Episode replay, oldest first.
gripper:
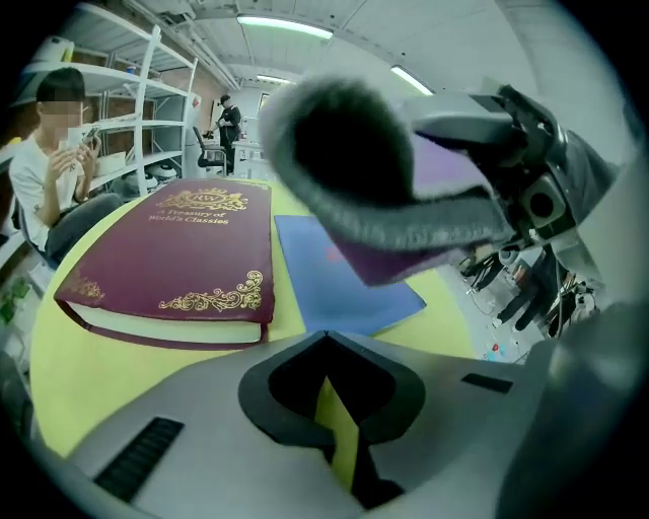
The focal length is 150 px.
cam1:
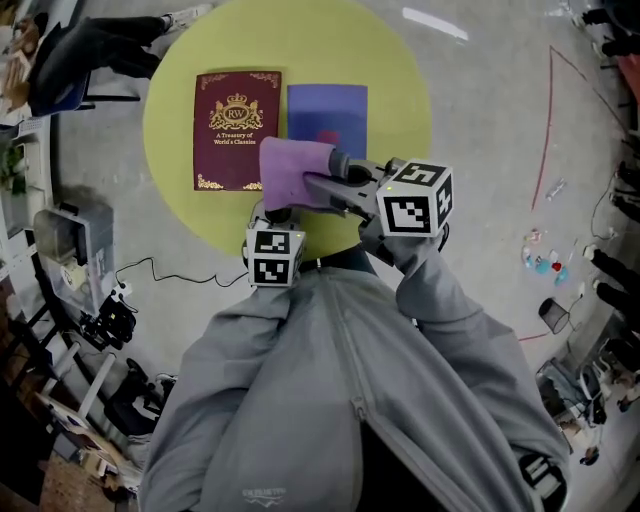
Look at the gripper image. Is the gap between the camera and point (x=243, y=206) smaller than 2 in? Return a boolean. False
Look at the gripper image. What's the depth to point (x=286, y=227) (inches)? 8.5 in
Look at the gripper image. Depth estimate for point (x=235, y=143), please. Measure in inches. 49.8 in
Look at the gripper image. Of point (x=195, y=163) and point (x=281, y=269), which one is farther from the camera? Point (x=195, y=163)
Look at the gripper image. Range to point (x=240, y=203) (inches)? 6.1 in
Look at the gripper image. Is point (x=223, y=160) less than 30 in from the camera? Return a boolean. False
